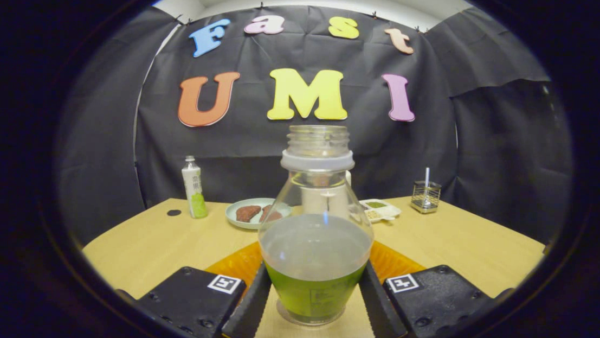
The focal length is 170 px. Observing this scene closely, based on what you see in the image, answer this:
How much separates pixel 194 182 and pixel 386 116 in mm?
817

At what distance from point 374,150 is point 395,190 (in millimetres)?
247

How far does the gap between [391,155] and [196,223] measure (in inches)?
32.30

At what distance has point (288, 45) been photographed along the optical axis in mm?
670

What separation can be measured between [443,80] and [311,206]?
1.272 metres

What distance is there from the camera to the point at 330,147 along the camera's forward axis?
0.083 metres

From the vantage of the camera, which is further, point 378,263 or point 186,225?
point 186,225

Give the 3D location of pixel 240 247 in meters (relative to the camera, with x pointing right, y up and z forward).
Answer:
(-0.132, -0.191, 0.325)

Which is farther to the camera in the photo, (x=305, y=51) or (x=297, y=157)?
(x=305, y=51)

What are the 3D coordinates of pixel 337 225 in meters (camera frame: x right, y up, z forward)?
(0.018, -0.032, 0.081)

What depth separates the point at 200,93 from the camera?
2.115 feet

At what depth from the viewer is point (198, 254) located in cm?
26.8

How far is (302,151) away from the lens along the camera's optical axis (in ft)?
0.276

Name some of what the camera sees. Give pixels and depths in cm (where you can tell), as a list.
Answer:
- pale wooden table (143,246)
- orange coaster (393,262): 8.4 cm
- uncapped bottle (315,229): 7.9 cm

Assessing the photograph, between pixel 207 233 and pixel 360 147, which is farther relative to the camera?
pixel 360 147

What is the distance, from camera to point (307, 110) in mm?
696

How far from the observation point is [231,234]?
381 mm

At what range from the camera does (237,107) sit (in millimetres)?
668
